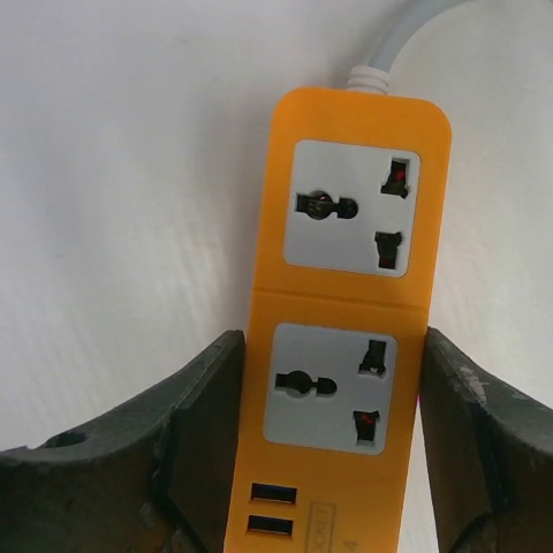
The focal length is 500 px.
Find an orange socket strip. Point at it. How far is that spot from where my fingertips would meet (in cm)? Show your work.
Where the fingertips would meet: pixel (332, 341), depth ≈ 14.9 cm
Orange socket strip: pixel (328, 506), depth ≈ 14.0 cm
Ahead = object depth − fingertip depth = 14.0 − 14.9 = -0.9 cm
Right of the fingertips ≈ -0.1 cm
Down from the fingertips ≈ 4.6 cm
Distance = √(ahead² + right² + down²) = √((-0.9)² + (-0.1)² + 4.6²) = 4.7 cm
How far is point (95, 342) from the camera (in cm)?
17.3
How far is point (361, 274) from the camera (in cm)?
13.4
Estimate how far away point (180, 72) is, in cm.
16.0
